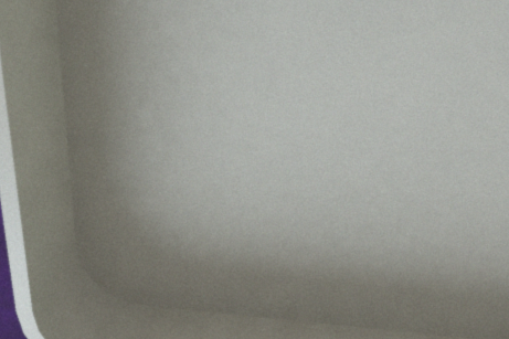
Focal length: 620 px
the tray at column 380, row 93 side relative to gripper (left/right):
right
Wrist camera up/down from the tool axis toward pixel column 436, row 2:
up
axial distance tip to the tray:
10 cm
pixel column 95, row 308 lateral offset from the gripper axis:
left: 7 cm
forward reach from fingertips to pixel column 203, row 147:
11 cm
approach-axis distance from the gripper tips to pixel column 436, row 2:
10 cm
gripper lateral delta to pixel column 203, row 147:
left: 3 cm
